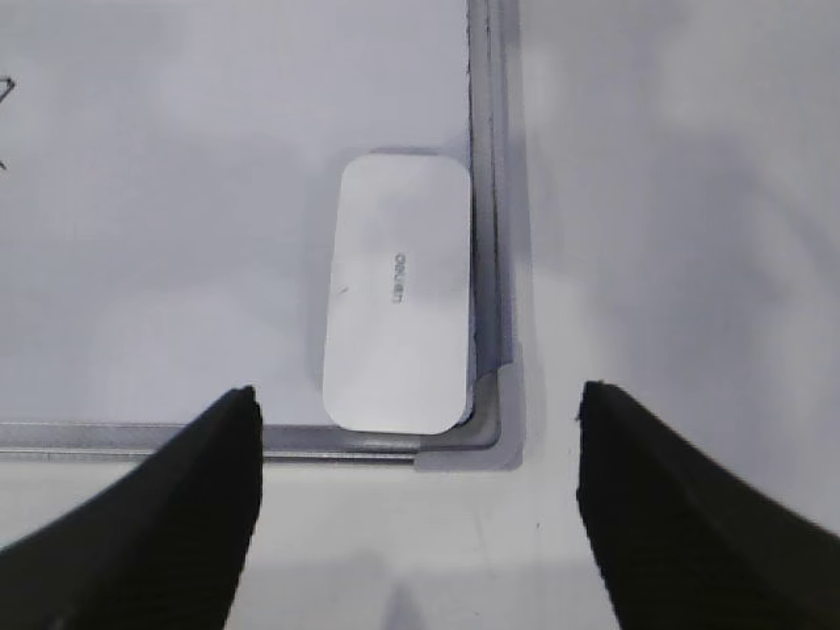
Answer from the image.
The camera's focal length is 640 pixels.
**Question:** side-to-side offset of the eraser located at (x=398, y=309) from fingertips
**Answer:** Left: 0.5 cm

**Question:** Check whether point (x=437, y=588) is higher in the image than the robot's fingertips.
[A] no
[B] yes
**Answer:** A

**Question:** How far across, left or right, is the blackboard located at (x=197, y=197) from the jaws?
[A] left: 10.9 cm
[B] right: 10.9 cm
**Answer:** A

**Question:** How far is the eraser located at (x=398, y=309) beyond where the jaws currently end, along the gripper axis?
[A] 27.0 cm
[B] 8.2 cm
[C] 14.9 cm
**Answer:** C

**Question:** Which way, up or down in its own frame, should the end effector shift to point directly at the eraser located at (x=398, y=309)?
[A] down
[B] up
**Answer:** A

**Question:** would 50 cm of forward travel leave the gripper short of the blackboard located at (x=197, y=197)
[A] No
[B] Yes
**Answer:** A

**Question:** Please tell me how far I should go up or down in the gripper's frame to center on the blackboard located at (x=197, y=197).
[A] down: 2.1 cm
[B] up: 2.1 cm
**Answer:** A

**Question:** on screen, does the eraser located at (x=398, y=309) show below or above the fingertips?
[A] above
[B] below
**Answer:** A

